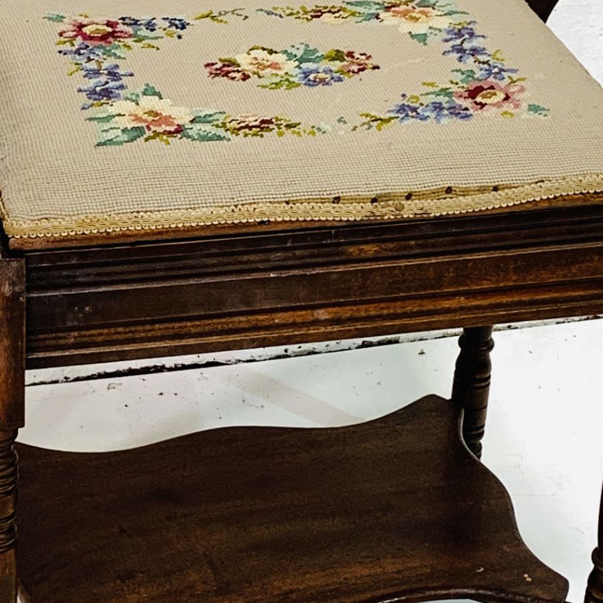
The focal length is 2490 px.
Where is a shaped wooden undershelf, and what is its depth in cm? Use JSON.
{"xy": [261, 535], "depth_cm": 190.9}
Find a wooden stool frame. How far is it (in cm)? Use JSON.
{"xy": [275, 300], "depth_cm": 164.8}
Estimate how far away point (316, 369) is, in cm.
232.7
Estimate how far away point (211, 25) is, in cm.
182.0
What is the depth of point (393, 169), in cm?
163.0
